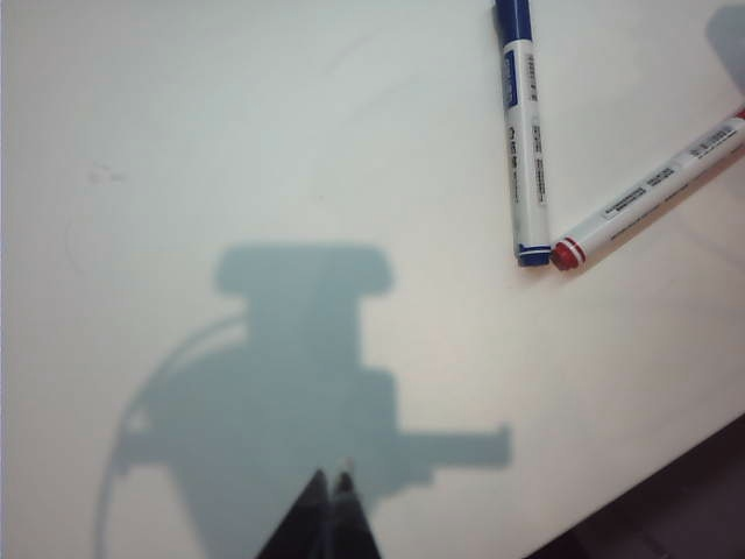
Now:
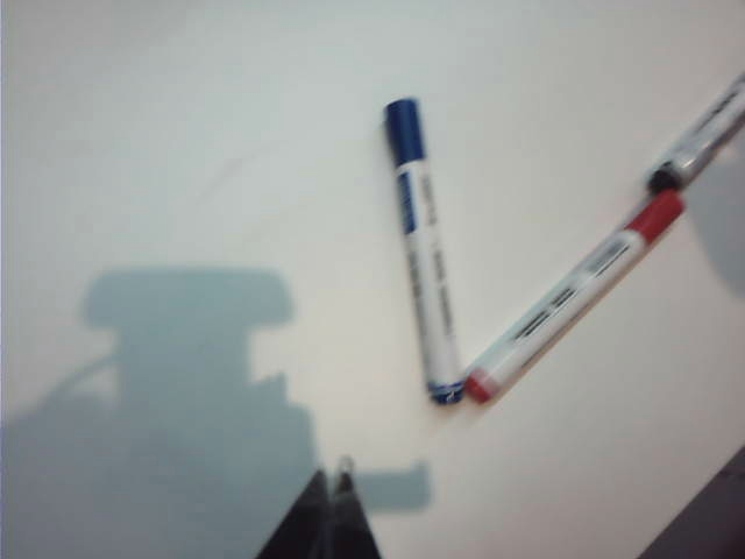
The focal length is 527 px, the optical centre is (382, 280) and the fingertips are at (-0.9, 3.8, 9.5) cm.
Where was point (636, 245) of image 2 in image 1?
[744, 131]
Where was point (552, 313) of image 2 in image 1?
[646, 191]
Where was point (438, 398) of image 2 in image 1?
[526, 261]
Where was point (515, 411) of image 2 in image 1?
[605, 281]
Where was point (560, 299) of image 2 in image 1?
[658, 179]
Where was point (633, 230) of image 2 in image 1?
[741, 118]
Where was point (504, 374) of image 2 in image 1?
[592, 245]
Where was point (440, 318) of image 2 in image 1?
[535, 187]
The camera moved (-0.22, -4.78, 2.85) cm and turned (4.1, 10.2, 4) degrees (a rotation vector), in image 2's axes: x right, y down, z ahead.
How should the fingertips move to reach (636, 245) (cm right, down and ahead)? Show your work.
In image 1: (744, 131)
Lens distortion: small
Without the rotation = (744, 131) rotated by (-4.1, -10.2, -4) degrees = (607, 164)
Disparity in y = 164 - 245 = -81 px
Pixels from centre = 164 - 280 = -116 px
Depth = (focal length × move down - pixels from centre × move ahead) / disparity = (527 × (-4.78) - (-116) × 2.85) / (-81) = (-2519.06 - (-330.6)) / (-81) = -2188.46 / (-81) = 27.0 cm
Right of the camera = (x - centre x) × depth / focal length = (636 - 382) × 27.0 / 527 = 13.0 cm
Down from the camera = (y - centre y) × depth / focal length = (245 - 280) × 27.0 / 527 = -1.8 cm
Offset = (right, down, depth) - fingertips = (13.0, -1.8, 27.0) - (-0.9, 3.8, 9.5) = (13.9, -5.6, 17.5) cm
Between the fingers? no
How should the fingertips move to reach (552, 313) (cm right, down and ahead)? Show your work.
In image 1: (646, 191)
Lens distortion: small
Without the rotation = (646, 191) rotated by (-4.1, -10.2, -4) degrees = (530, 220)
Disparity in y = 220 - 313 = -93 px
Pixels from centre = 220 - 280 = -60 px
Depth = (focal length × move down - pixels from centre × move ahead) / disparity = (527 × (-4.78) - (-60) × 2.85) / (-93) = (-2519.06 - (-171)) / (-93) = -2348.06 / (-93) = 25.2 cm
Right of the camera = (x - centre x) × depth / focal length = (552 - 382) × 25.2 / 527 = 8.1 cm
Down from the camera = (y - centre y) × depth / focal length = (313 - 280) × 25.2 / 527 = 1.6 cm
Offset = (right, down, depth) - fingertips = (8.1, 1.6, 25.2) - (-0.9, 3.8, 9.5) = (9.0, -2.2, 15.7) cm
Between the fingers? no
